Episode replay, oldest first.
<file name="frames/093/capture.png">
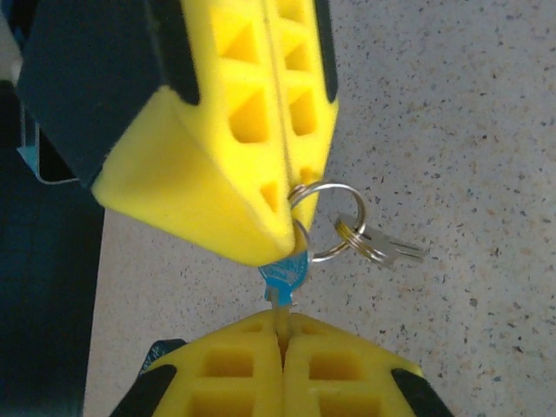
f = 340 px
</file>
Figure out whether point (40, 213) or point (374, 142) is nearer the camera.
point (374, 142)
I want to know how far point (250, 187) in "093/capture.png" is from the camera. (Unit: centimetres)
5.6 centimeters
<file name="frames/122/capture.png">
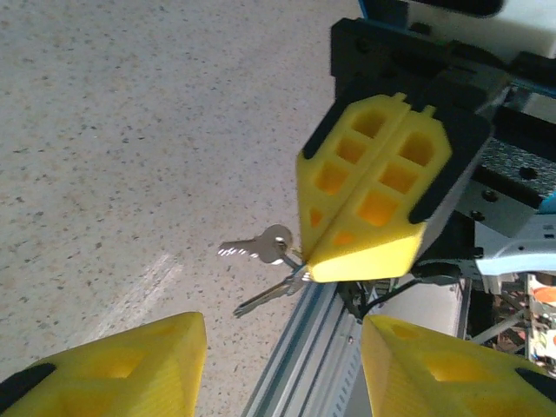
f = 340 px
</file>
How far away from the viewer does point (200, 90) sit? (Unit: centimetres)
27.9 centimeters
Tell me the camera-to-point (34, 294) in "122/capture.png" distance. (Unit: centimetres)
18.1 centimeters
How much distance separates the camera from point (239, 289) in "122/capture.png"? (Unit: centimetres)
29.9 centimeters
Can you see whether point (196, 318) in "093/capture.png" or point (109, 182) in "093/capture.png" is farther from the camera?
point (196, 318) in "093/capture.png"
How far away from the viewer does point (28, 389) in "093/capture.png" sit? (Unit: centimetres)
42.6 centimeters
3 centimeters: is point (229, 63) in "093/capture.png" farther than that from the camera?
yes
